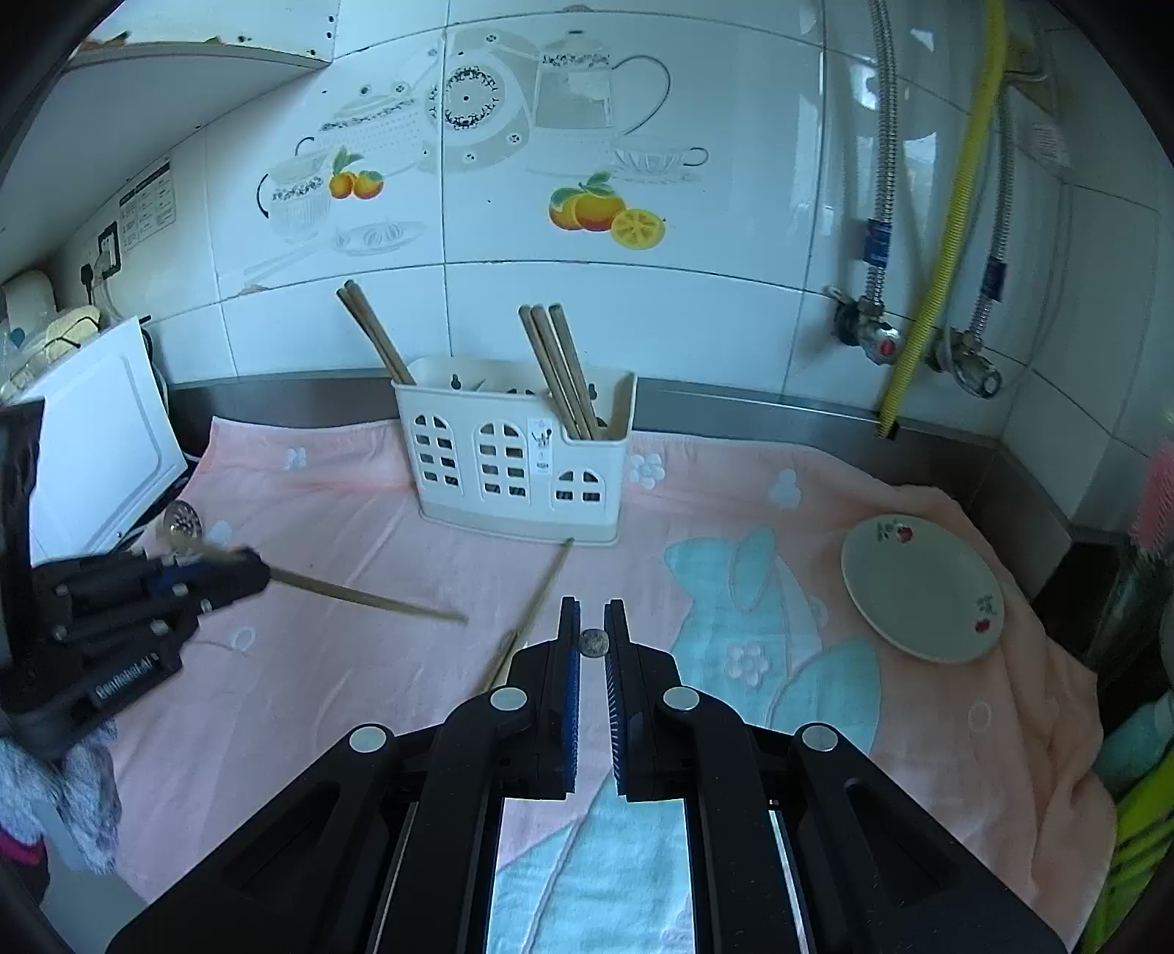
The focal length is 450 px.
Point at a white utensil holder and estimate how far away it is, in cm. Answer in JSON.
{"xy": [495, 461], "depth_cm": 35.9}
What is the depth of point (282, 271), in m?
0.368
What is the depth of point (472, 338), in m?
0.412
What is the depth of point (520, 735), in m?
0.074
